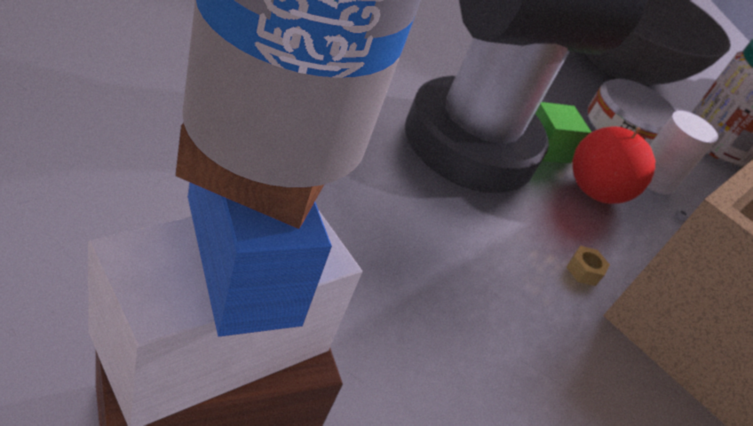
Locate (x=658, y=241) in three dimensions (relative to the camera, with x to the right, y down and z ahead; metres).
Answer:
(0.239, 0.024, 0.565)

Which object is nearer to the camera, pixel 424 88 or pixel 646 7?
pixel 424 88

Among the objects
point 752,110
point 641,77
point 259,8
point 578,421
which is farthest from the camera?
point 641,77

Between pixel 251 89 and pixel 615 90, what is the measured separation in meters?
0.565

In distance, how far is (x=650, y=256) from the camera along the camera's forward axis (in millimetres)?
547

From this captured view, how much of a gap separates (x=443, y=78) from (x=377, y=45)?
0.420 m

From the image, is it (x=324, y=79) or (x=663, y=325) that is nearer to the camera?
(x=324, y=79)

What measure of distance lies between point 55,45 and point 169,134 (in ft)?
0.414

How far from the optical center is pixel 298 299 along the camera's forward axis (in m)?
0.236

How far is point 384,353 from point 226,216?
0.698 ft

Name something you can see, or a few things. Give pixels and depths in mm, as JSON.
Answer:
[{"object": "block", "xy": [561, 130], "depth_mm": 576}, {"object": "bowl", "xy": [672, 32], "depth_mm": 813}]

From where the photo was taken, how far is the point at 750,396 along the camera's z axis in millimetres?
423

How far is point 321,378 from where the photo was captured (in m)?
0.309

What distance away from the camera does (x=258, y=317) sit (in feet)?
0.772

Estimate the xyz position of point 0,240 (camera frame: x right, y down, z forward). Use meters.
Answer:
(-0.215, 0.016, 0.381)

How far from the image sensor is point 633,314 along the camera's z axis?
1.521ft

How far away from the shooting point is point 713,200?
0.403m

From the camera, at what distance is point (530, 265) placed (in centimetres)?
49.7
